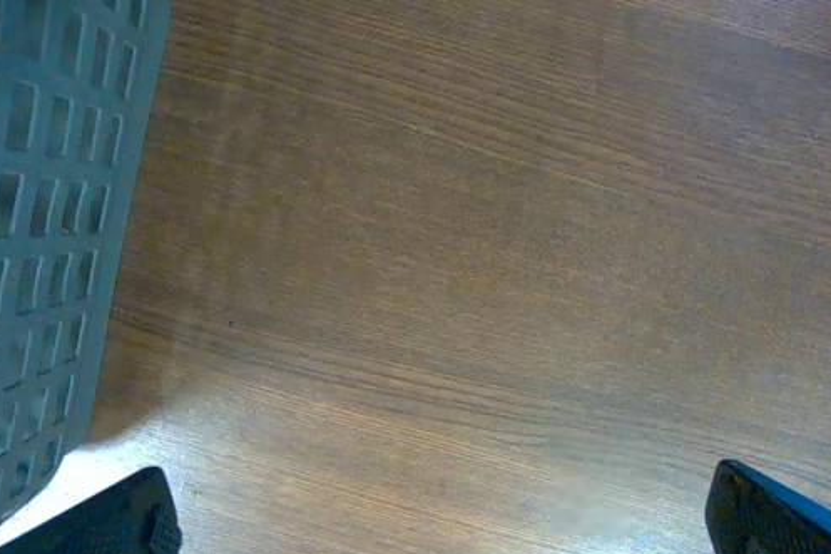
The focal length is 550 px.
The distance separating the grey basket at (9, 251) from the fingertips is 240 mm.
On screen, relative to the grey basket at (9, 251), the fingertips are lower.
